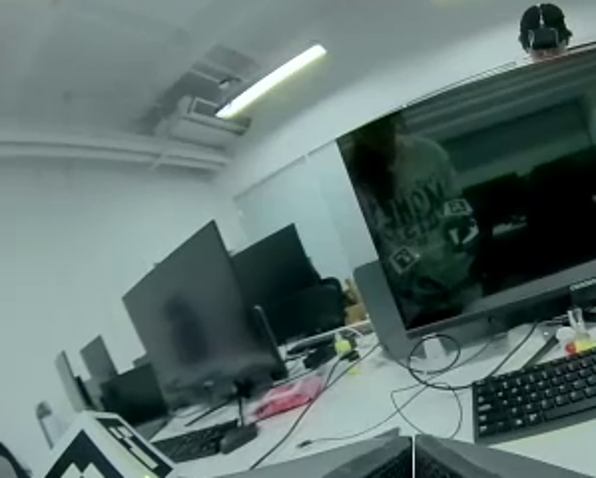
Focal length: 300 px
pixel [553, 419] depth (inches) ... 8.1
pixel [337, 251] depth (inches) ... 130.1
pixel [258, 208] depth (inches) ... 151.6
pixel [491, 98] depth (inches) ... 14.7
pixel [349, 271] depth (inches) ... 127.7
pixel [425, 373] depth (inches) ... 20.0
